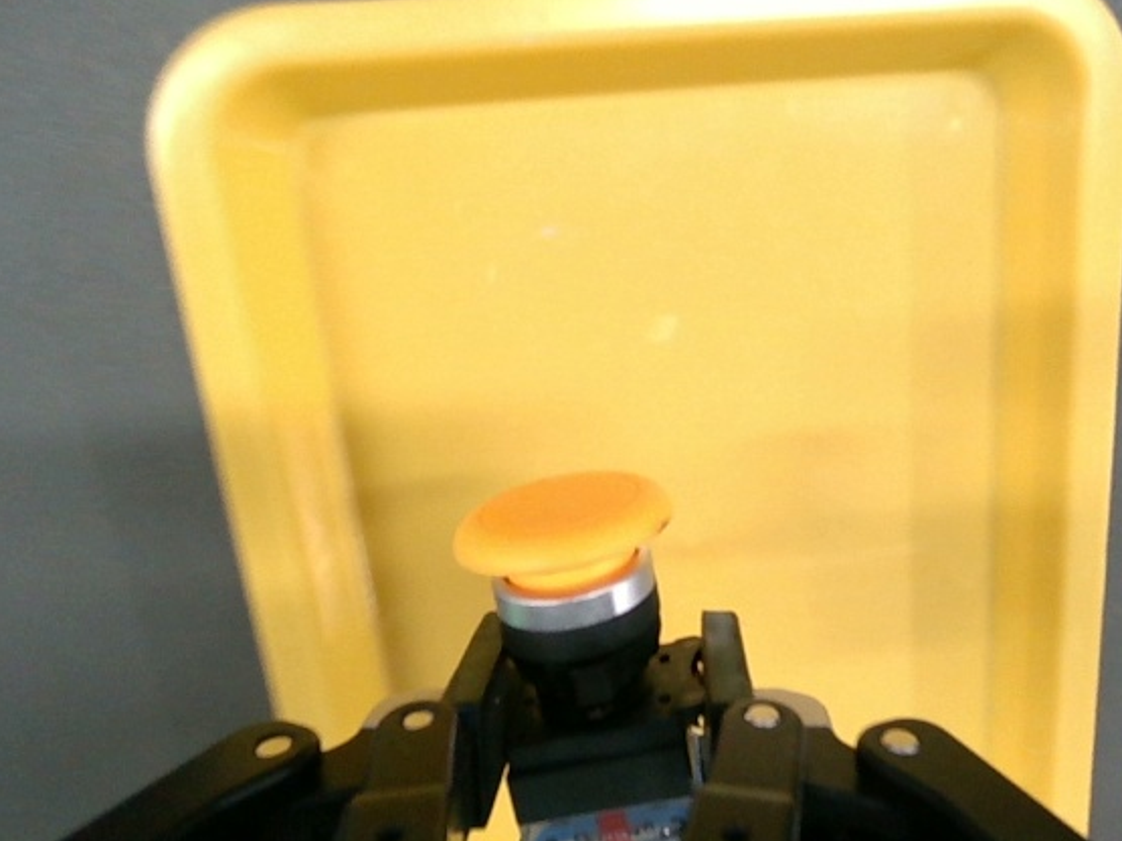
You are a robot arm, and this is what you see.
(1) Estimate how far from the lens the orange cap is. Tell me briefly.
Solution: That's 13.2 cm.
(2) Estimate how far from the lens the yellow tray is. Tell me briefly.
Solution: That's 24.8 cm.
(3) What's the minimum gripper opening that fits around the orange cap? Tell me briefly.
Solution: 3.8 cm, roughly.
